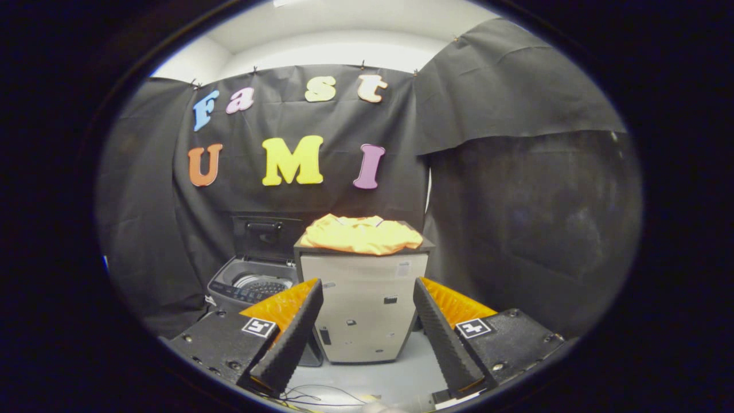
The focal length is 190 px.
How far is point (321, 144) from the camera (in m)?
0.948
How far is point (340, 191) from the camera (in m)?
1.026
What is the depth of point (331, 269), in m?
0.446
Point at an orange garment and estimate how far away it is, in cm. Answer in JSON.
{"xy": [373, 236], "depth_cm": 50.0}
